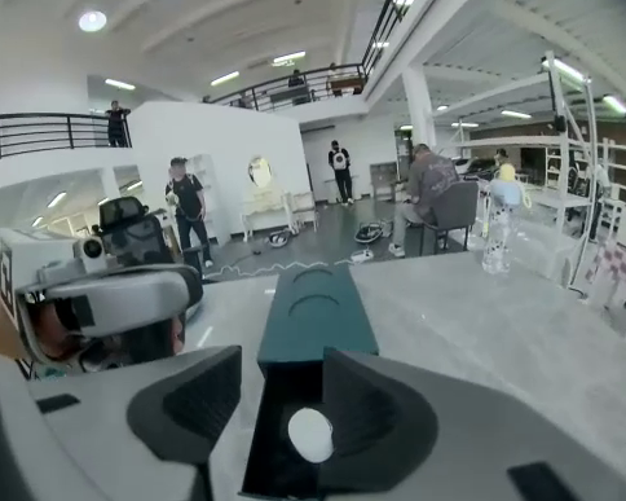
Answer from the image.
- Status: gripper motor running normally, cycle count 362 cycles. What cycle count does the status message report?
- 362 cycles
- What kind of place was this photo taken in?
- A large indoor workspace with a balcony
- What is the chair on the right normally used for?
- Sitting on
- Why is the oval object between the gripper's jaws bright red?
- It isn't red; it's white.
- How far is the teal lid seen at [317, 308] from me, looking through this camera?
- Around 0.3 metres.
